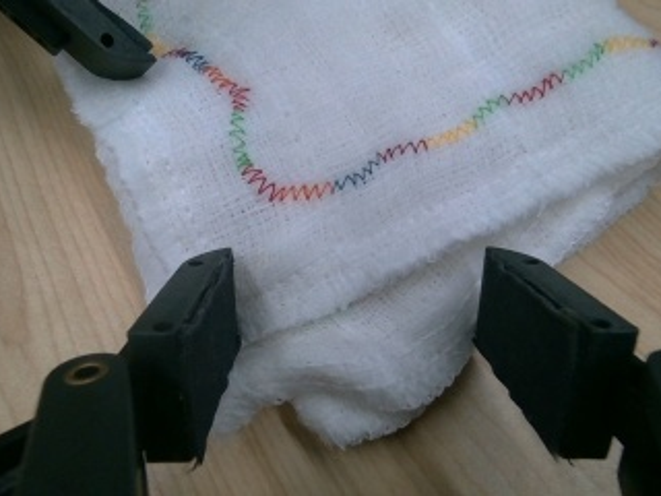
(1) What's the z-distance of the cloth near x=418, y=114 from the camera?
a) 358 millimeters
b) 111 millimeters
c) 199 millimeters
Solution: b)
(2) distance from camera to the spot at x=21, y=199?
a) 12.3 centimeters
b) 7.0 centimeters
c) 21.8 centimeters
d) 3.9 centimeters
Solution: a)
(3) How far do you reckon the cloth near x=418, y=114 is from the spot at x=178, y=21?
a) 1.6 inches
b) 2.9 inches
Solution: b)
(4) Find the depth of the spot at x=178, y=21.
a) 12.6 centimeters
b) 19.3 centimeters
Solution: a)
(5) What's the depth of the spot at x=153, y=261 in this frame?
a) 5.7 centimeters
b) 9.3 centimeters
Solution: b)
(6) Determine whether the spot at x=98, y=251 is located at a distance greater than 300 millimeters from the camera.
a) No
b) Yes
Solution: a)
